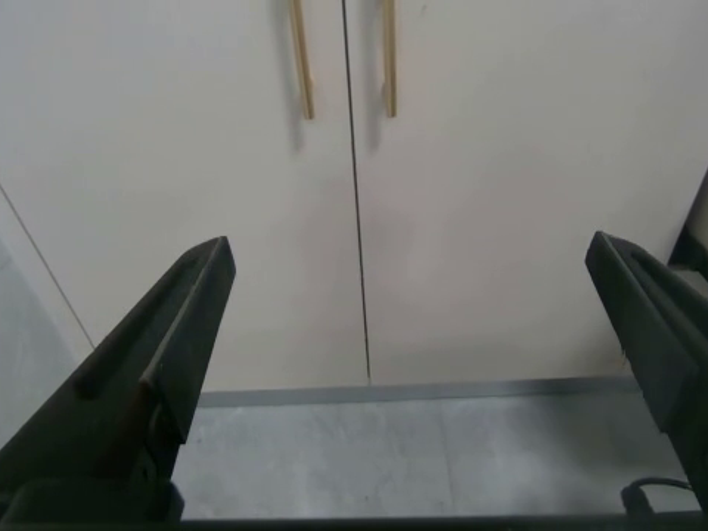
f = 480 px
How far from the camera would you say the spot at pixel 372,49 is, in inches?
17.8 in
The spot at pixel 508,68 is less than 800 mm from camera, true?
yep
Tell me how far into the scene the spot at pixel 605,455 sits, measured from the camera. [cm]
75.1 cm
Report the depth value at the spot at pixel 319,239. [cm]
58.9 cm
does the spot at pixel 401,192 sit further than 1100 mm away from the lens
nope
